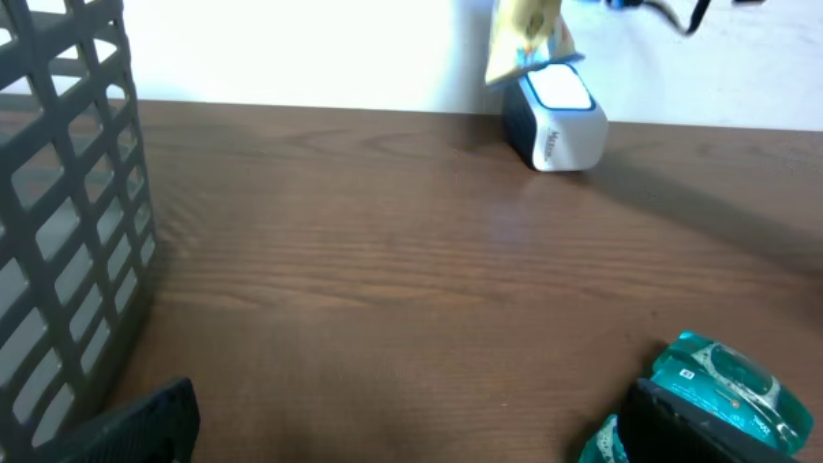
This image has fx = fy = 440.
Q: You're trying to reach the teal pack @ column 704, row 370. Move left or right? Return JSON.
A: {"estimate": "right"}
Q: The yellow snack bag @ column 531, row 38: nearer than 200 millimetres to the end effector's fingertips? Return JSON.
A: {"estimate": false}
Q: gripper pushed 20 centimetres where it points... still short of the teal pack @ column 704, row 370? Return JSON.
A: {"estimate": false}
